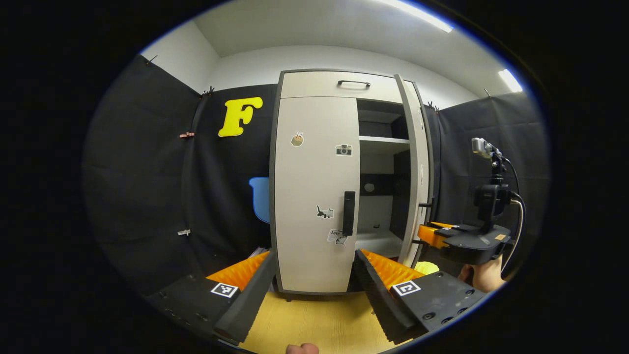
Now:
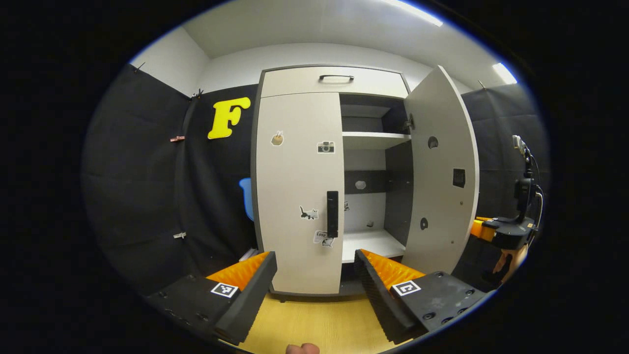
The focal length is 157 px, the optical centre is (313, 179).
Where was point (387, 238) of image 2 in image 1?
[392, 239]
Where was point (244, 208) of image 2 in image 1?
[253, 207]
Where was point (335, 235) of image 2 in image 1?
[349, 233]
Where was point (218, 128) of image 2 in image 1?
[229, 126]
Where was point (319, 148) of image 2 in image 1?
[338, 151]
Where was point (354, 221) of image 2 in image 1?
[361, 222]
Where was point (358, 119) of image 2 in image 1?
[370, 124]
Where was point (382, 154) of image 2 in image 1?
[391, 159]
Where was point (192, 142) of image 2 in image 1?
[202, 139]
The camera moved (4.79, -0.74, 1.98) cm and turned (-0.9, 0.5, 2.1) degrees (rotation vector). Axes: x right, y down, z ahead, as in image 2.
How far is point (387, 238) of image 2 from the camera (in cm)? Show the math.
Match in image 1: (392, 239)
Lens distortion: too large to triangulate
Estimated depth ≈ 60.0 cm
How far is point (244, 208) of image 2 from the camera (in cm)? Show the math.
Match in image 1: (253, 207)
Lens distortion: too large to triangulate
Estimated depth ≈ 85.2 cm
